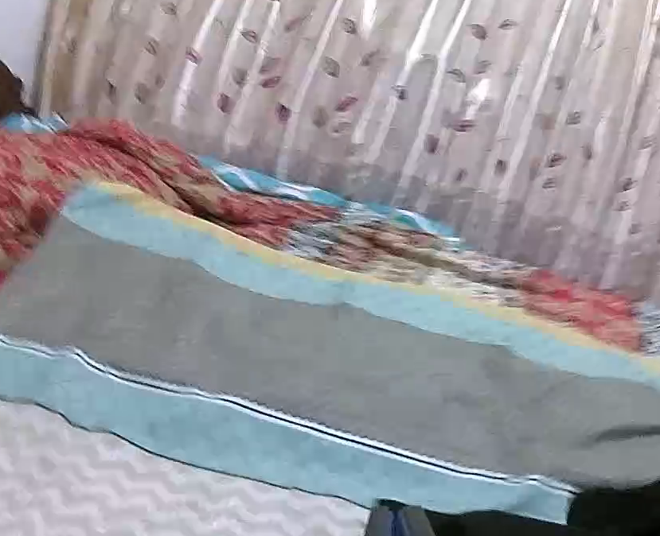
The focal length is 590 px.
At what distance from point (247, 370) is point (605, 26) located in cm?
113.8

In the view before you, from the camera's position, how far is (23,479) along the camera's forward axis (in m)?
0.46

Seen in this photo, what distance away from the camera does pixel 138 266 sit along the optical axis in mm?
793

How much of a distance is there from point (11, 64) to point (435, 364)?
4.253ft

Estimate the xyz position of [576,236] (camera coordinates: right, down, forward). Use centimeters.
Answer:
(60.2, -9.4, 138.6)

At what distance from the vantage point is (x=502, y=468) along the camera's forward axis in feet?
2.02

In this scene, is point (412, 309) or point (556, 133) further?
point (556, 133)

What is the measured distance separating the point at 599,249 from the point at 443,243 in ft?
1.58

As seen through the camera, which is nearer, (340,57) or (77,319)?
(77,319)

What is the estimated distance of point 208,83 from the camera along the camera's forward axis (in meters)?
1.38

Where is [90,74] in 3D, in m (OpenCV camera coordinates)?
(-0.618, -0.518, 1.389)

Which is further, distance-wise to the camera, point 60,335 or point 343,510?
point 60,335

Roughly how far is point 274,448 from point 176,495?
127 millimetres

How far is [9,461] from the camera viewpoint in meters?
0.48

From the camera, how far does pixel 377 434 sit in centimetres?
62.9

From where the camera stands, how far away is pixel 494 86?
1.31 m

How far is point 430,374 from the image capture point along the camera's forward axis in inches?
28.55
